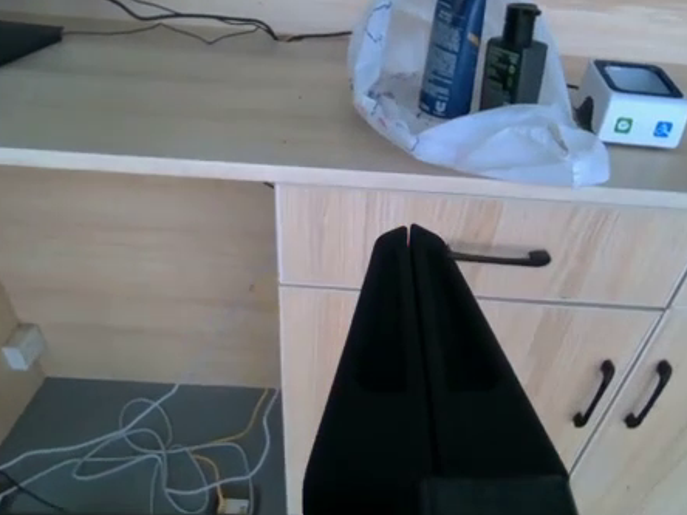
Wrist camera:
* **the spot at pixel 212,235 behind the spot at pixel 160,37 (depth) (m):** 0.319
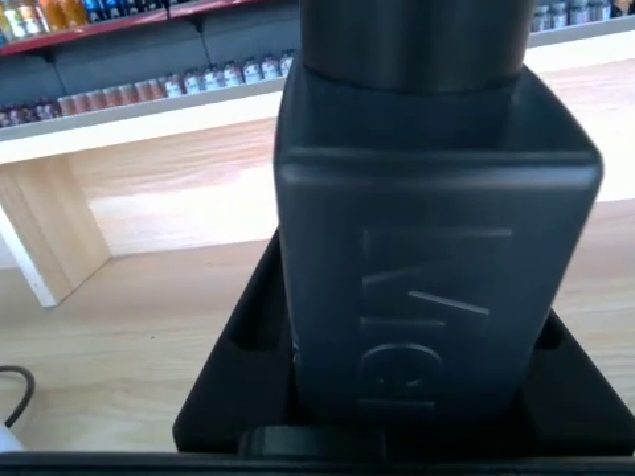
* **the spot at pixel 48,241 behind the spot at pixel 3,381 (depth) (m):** 0.095
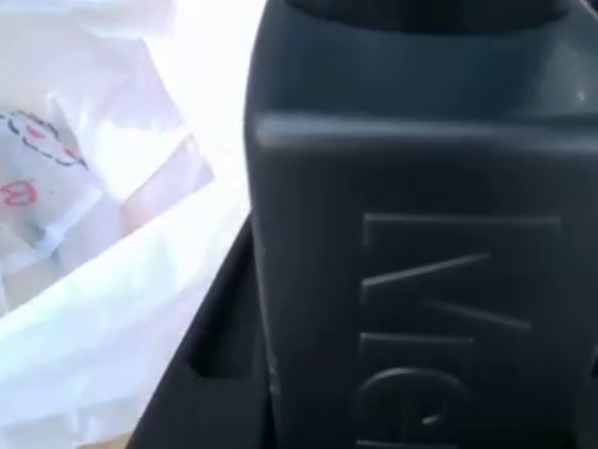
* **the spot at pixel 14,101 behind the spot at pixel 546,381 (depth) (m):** 0.281
